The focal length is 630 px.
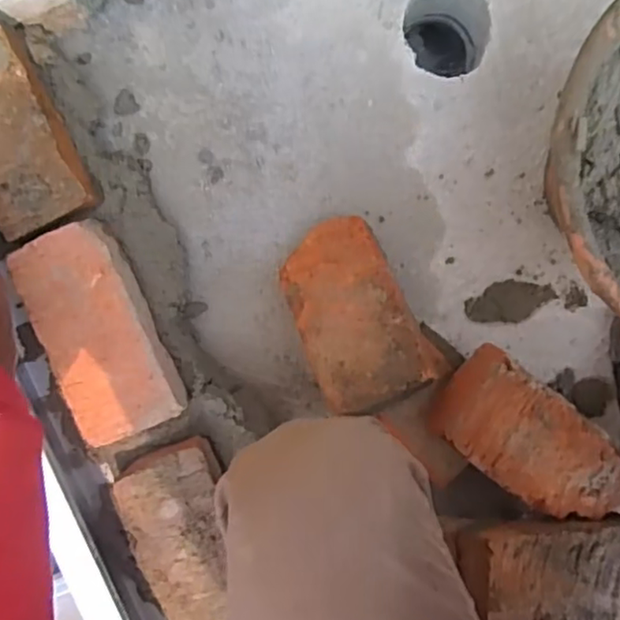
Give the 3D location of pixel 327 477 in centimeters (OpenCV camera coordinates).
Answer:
(0.9, 9.3, 35.3)

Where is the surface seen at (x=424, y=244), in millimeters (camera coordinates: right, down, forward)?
(106, -63, 585)

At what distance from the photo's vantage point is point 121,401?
1.715 feet

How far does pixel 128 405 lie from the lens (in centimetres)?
52.3

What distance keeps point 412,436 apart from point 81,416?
28.5 centimetres

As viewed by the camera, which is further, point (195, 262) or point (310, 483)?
point (195, 262)

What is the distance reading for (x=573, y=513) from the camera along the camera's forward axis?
21.70 inches

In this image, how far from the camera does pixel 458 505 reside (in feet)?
2.129

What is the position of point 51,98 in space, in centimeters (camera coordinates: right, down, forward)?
(-22.4, -18.3, 53.3)

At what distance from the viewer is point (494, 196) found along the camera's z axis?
1.893 ft

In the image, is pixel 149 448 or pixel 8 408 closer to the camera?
pixel 8 408

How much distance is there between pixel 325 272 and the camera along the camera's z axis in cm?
53.8

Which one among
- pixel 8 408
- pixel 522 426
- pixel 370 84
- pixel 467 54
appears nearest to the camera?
pixel 8 408

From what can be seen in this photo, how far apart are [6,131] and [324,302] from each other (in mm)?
296

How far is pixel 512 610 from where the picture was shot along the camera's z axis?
19.95 inches

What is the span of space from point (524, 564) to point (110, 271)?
411mm

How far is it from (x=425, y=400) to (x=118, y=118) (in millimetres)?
384

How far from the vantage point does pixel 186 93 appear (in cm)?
57.6

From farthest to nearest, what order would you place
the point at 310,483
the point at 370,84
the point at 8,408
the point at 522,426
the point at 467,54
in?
the point at 467,54 → the point at 370,84 → the point at 522,426 → the point at 8,408 → the point at 310,483

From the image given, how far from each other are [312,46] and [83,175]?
0.773ft

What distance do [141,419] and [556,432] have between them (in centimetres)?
34.4

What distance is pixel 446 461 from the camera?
0.566 meters
